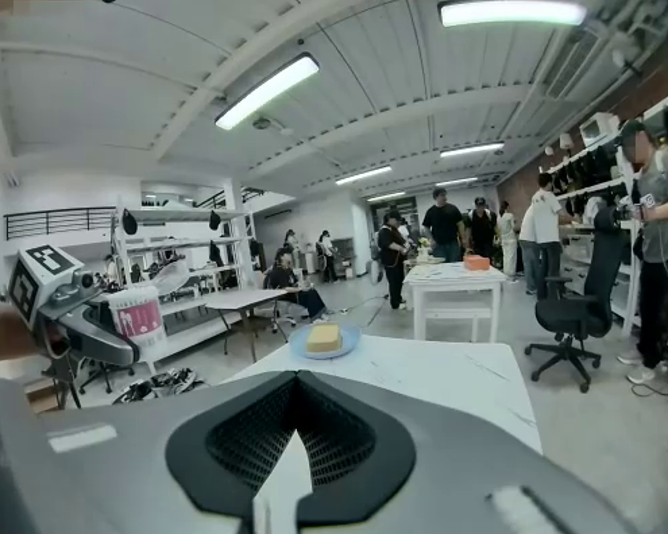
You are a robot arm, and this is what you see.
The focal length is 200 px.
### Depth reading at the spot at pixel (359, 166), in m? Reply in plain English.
The distance between the lens and the spot at pixel (359, 166) is 4.74 m.

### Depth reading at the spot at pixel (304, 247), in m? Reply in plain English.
The distance between the lens and the spot at pixel (304, 247) is 5.36 m.

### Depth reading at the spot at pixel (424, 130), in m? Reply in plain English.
The distance between the lens and the spot at pixel (424, 130) is 3.26 m.

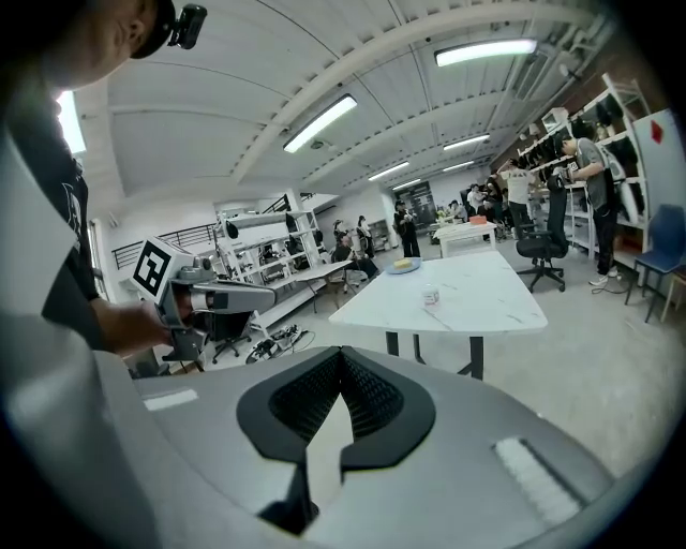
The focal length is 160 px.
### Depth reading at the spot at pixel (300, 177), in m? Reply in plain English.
The distance between the lens and the spot at pixel (300, 177) is 3.87 m.

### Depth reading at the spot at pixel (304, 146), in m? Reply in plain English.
The distance between the lens and the spot at pixel (304, 146) is 2.58 m.

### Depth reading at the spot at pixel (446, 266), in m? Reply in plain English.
The distance between the lens and the spot at pixel (446, 266) is 0.79 m.

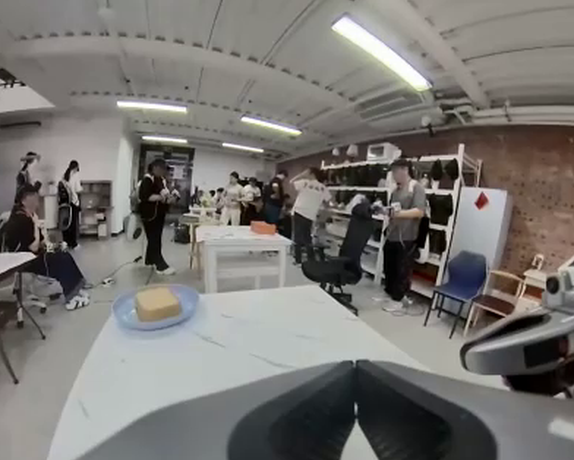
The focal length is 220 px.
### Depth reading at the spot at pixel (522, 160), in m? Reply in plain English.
The distance between the lens and the spot at pixel (522, 160) is 1.68 m.

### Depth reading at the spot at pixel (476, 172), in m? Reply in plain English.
The distance between the lens and the spot at pixel (476, 172) is 2.16 m.

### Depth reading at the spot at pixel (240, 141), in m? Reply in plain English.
The distance between the lens and the spot at pixel (240, 141) is 6.15 m.

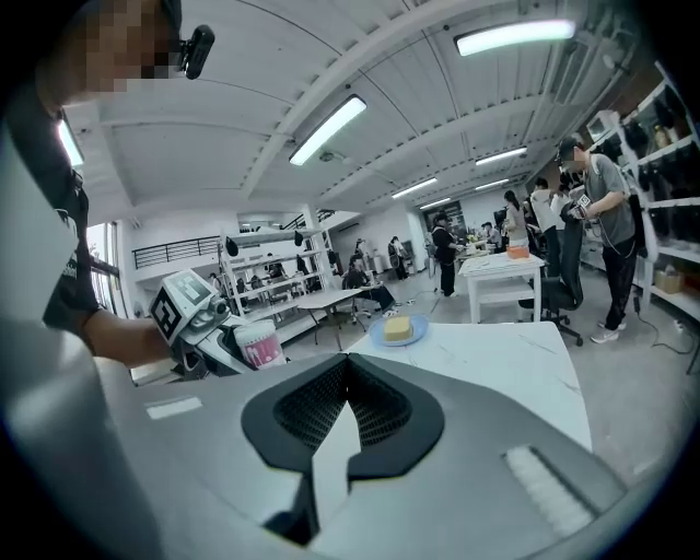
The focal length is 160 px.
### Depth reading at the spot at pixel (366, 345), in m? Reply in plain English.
The distance between the lens and the spot at pixel (366, 345) is 0.62 m.

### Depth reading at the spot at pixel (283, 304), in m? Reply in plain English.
The distance between the lens and the spot at pixel (283, 304) is 2.66 m.

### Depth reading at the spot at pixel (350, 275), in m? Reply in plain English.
The distance between the lens and the spot at pixel (350, 275) is 2.91 m.

